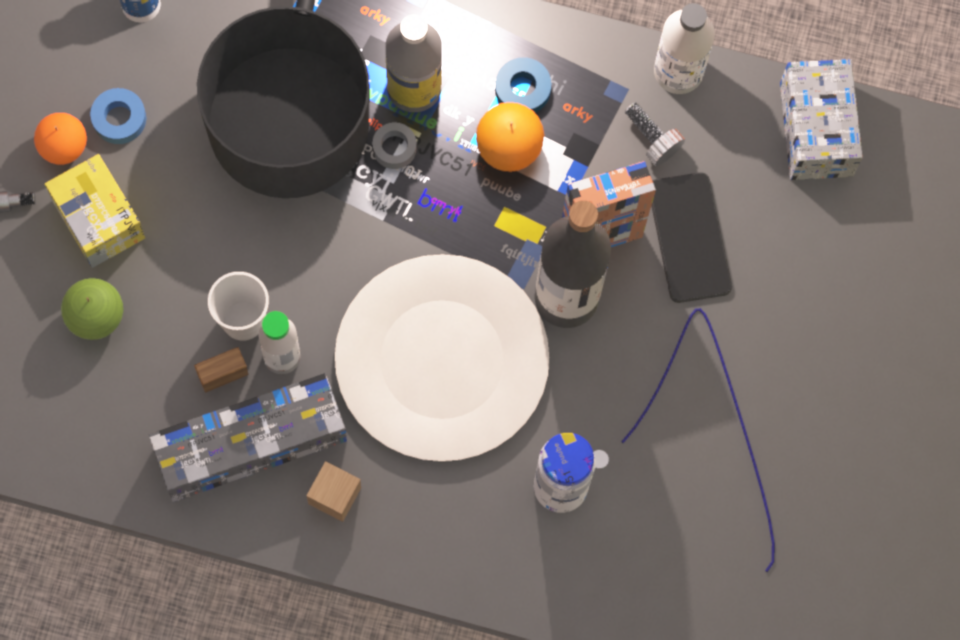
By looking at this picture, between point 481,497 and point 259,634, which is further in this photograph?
point 259,634

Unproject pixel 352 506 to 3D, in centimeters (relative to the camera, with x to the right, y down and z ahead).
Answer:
(-14.6, 21.4, 275.2)

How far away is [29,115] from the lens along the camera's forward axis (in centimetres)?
287.8

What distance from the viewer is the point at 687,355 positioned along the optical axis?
9.229 feet

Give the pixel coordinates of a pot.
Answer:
(285, 100)

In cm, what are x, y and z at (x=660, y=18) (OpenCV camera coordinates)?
(28.8, -48.1, 382.9)

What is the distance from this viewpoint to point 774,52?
3.817 metres

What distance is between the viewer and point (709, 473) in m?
2.773

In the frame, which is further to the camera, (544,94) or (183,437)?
(544,94)

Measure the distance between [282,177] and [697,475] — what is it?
59.0 centimetres

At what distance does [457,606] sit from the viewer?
2722mm

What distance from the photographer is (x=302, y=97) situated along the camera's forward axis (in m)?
2.888

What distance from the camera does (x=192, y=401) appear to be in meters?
2.783

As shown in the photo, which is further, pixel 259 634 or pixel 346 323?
pixel 259 634

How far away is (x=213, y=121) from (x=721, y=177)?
2.008 ft

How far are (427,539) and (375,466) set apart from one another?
104mm

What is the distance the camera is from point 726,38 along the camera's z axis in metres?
3.822

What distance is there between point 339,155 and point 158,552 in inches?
39.40
